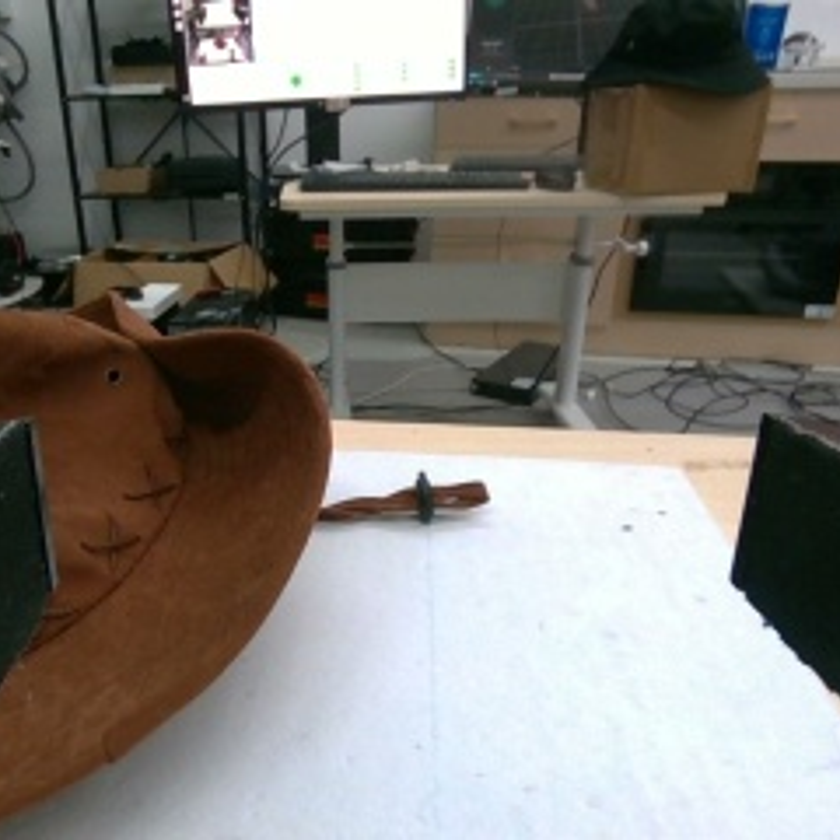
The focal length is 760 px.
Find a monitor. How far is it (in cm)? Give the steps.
Pixel: (323, 43)
Edge pixels: (187, 52), (463, 52)
Size in pixels = 463 - 187 = 276 px
True size ≈ 59.1 cm
Distance from the camera = focal length · true size / size in pixels = 760 · 59.1 / 276 = 162.7 cm
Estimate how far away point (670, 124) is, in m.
1.311
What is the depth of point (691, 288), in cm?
253.0
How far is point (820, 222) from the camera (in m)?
2.364
